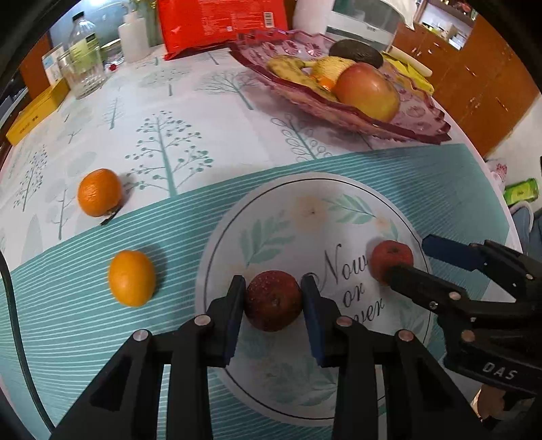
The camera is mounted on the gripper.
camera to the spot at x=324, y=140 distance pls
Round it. 0.20 m
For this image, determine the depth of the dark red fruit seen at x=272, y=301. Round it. 0.10 m
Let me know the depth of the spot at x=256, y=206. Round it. 0.15 m
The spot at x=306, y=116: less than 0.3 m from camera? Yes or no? yes
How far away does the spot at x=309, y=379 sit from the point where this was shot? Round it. 0.11 m
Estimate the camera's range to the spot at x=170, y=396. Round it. 0.04 m
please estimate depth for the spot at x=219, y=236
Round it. 0.14 m
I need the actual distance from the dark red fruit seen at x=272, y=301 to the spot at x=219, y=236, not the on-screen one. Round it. 0.06 m
